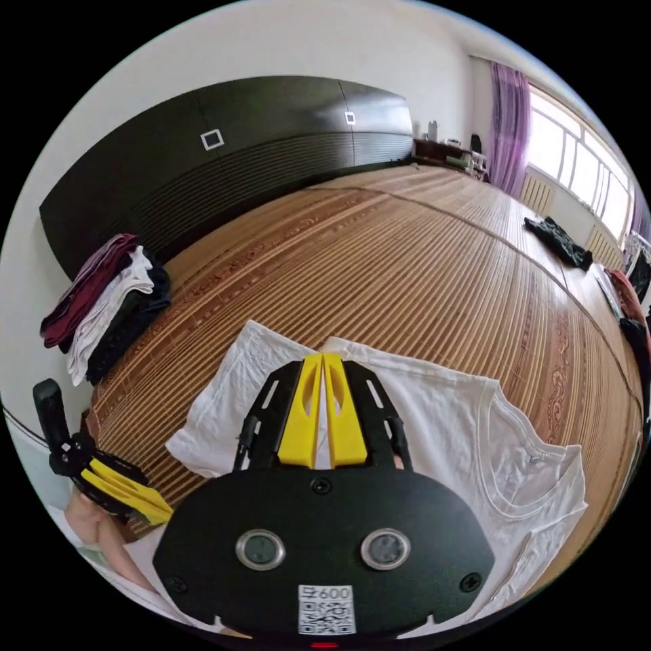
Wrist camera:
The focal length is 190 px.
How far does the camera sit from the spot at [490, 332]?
29.0cm.

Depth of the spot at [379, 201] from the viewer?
59.2cm.

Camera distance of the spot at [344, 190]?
72.3cm.

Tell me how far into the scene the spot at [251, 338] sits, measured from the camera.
33.7cm.

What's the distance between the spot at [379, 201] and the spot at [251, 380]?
71.7cm.

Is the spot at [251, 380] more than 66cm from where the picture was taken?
No.

